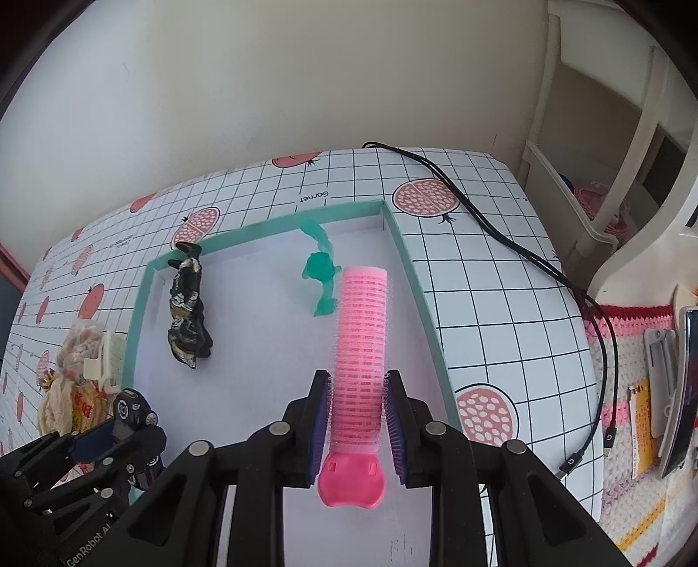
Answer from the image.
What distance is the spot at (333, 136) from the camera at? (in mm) Its depth is about 356 mm.
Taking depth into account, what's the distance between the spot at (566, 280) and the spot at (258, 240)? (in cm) approx 26.9 cm
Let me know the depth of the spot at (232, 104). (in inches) About 11.5 in from the camera.
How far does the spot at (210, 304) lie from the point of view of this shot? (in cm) Approximately 20.4 cm.
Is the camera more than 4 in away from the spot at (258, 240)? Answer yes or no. yes
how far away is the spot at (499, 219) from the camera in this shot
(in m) Around 0.226 m.
